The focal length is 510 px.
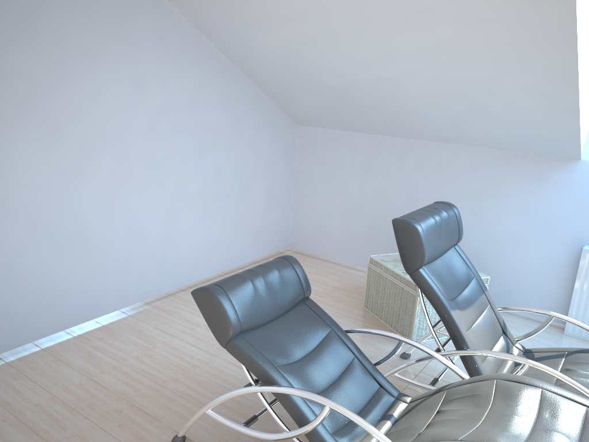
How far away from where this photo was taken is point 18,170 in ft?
11.0

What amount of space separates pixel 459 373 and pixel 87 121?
117 inches

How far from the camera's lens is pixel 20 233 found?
11.3 ft

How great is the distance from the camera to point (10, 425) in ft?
9.40

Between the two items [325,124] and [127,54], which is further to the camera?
[325,124]

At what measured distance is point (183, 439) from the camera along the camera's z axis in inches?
110

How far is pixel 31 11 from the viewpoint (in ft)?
10.5

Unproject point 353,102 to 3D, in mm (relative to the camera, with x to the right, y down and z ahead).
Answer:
(541, -1091, 4684)

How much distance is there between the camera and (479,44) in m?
3.19

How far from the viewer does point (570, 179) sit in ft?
14.2

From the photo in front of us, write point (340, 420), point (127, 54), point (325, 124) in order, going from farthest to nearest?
1. point (325, 124)
2. point (127, 54)
3. point (340, 420)

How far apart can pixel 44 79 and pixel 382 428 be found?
2.98 m

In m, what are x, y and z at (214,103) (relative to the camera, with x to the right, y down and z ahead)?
(-0.74, -1.07, 4.67)

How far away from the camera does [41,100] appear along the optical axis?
11.1 feet

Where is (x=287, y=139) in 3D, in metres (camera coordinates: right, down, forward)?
(-0.07, -0.91, 5.72)

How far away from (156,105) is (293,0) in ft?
4.69

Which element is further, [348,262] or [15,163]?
[348,262]

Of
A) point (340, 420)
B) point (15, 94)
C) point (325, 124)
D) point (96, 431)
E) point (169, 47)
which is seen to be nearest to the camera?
point (340, 420)

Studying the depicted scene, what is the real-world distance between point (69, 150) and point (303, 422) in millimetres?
2511

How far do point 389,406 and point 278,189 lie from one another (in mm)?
3423

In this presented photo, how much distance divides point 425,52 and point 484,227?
200 cm

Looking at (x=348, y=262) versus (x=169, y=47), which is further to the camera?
(x=348, y=262)

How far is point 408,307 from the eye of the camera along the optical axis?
4107 millimetres
